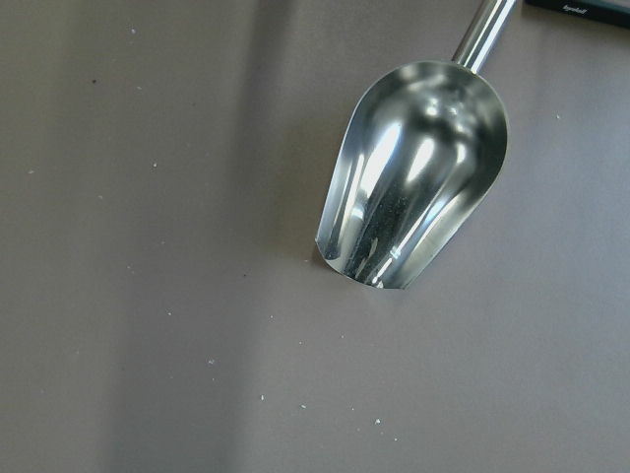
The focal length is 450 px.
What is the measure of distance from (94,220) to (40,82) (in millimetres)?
101

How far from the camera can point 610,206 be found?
31.9 cm

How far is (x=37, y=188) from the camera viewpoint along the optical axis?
0.31m

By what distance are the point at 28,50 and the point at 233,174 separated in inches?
6.45

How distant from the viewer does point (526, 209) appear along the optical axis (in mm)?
318

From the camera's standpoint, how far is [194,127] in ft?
1.02

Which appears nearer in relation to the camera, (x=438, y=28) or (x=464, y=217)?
(x=464, y=217)

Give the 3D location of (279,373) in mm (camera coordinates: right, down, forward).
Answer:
(-26, 95, 313)

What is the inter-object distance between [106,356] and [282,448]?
0.14 m

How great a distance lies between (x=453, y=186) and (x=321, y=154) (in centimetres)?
9.1

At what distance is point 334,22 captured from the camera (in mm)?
316

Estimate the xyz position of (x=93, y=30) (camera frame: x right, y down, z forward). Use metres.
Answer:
(-0.153, -0.140, 0.311)

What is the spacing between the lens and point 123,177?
31.1cm

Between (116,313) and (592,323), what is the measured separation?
0.33 meters

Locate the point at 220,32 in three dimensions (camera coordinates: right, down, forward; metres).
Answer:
(-0.066, -0.140, 0.313)

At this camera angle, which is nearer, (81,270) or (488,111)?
(488,111)

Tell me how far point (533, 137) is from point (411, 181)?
0.10 metres

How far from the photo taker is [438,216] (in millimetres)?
287

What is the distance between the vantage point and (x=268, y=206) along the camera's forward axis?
0.31 m

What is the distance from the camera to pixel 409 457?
0.31m

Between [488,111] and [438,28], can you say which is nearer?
[488,111]
